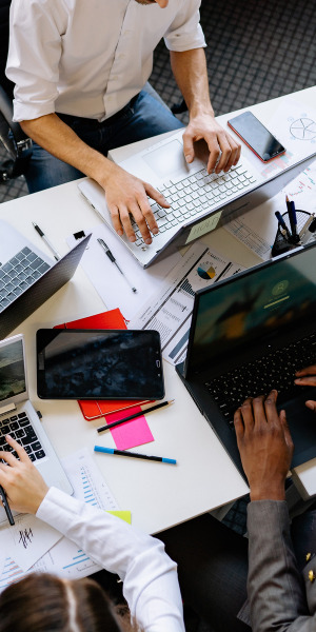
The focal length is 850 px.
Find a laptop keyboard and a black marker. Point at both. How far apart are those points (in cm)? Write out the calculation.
Laptop keyboard: pixel (196, 196), depth ≈ 171.0 cm
Black marker: pixel (114, 260), depth ≈ 168.7 cm
Offset across the image ≈ 21.0 cm
Depth offset = 171.0 − 168.7 = 2.3 cm
Straight-line distance = √(offset across the image² + depth offset²) = √(21.0² + 2.3²) = 21.1 cm
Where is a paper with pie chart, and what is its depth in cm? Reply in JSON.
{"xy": [182, 298], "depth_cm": 168.1}
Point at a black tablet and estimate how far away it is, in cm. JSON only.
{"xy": [99, 364], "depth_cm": 159.1}
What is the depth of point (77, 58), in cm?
173.2
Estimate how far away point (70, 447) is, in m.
1.54
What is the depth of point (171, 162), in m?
1.74
